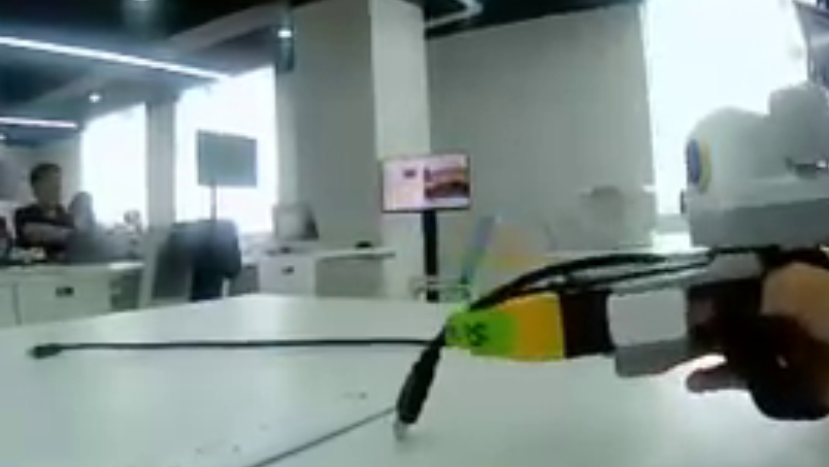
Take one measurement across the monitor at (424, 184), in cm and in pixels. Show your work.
Real span ≈ 55.4 cm
Opposite edges: (385, 184), (468, 184)
Span in the image = 468 - 385 = 83 px
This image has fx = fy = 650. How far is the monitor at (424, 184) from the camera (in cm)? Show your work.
Depth = focal length · real span / span in the image = 650 · 55.4 / 83 = 433.9 cm
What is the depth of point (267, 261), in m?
3.07
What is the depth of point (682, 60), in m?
4.26
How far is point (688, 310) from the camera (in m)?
0.25
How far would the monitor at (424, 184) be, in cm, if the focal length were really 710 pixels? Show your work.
Depth = focal length · real span / span in the image = 710 · 55.4 / 83 = 473.9 cm
